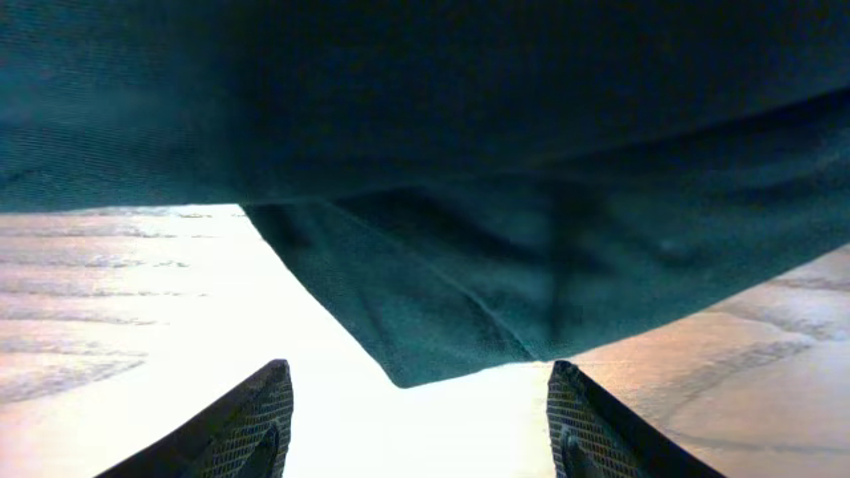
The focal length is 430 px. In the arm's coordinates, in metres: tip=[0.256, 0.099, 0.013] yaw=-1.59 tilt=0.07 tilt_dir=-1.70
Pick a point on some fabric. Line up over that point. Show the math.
Fabric: at (523, 173)
Going straight down, the gripper lands at: (415, 327)
Error right in the picture ≈ 0.026 m
Error up in the picture ≈ 0.043 m
Picture right, in the arm's axes = (cos(yaw), sin(yaw)) = (cos(-1.59), sin(-1.59)) = (-0.019, -1.000)
Picture up, in the arm's axes = (-sin(yaw), cos(yaw)) = (1.000, -0.019)
Move = error right × picture right + error up × picture up = 0.026 × (-0.019, -1.000) + 0.043 × (1.000, -0.019) = (0.043, -0.027) m
Target = tip + move = (0.256, 0.099) + (0.043, -0.027) = (0.299, 0.072) m
Length of the move = √(0.043² + (-0.027)²) = 0.051 m
Lined up before the move (within 0.02 m)? 0.051 ≥ 0.02, so no
